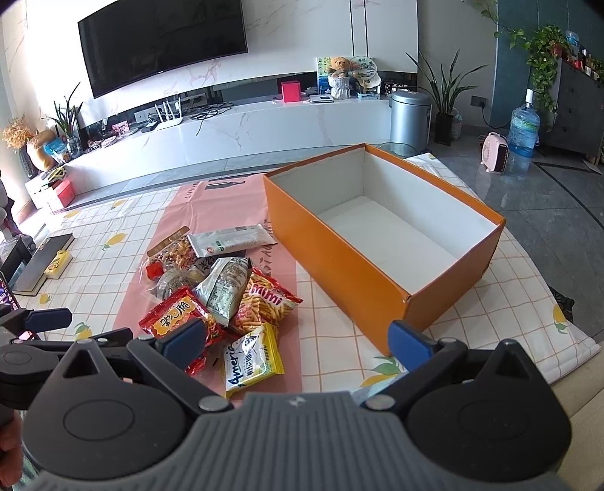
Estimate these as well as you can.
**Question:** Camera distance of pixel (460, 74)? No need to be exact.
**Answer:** Around 1.6 m

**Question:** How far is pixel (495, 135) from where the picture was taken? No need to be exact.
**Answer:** Around 1.4 m

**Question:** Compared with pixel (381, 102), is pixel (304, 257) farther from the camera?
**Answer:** No

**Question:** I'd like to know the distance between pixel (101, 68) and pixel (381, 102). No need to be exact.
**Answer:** Around 2.0 m

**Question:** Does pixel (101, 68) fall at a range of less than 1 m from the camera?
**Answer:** No

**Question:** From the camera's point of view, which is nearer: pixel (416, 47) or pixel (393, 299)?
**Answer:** Pixel (393, 299)

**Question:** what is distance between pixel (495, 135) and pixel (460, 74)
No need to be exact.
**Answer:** Around 0.6 m

